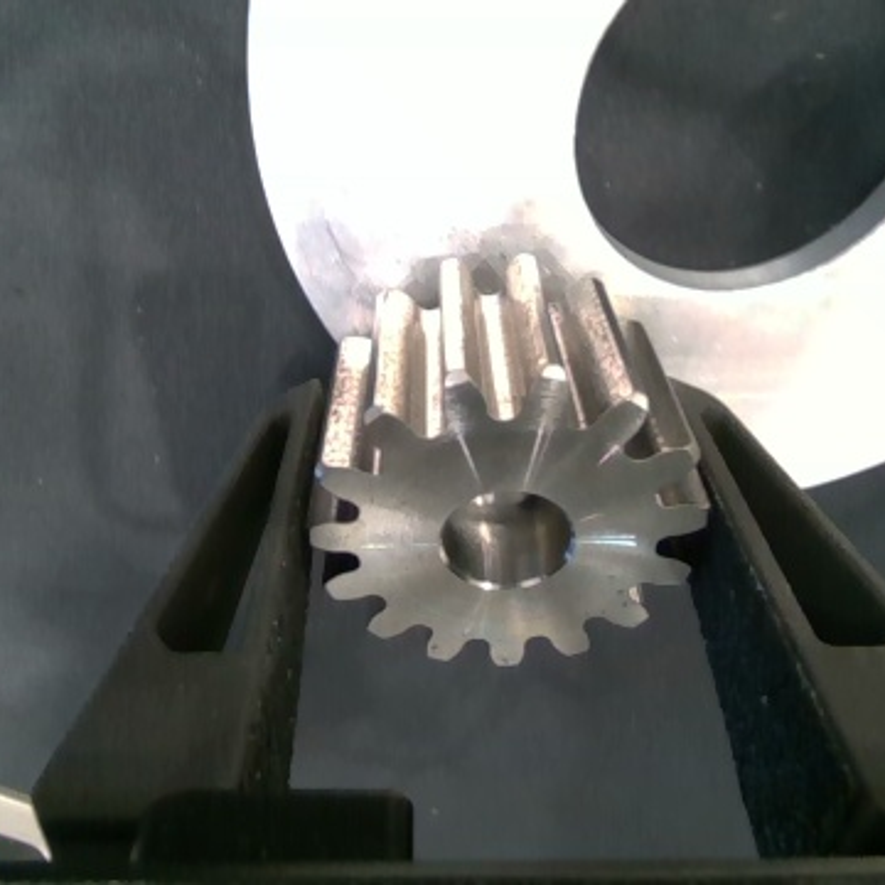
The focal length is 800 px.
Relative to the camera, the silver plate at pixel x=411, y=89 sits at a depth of 10.6cm.
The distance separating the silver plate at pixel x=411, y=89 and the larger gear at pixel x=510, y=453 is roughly 5.1cm.
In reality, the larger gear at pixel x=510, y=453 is 4.6cm wide.
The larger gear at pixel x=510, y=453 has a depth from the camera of 9.2cm.
